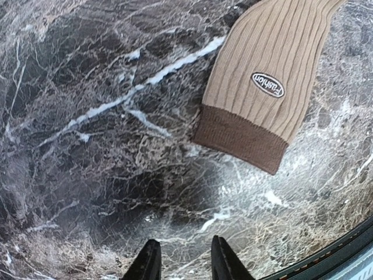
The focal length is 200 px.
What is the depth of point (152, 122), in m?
0.138
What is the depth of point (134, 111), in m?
0.138
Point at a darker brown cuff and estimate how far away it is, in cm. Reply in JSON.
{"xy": [241, 137], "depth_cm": 13.9}
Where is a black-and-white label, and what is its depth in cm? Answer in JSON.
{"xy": [268, 84], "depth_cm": 13.6}
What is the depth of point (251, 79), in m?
0.136
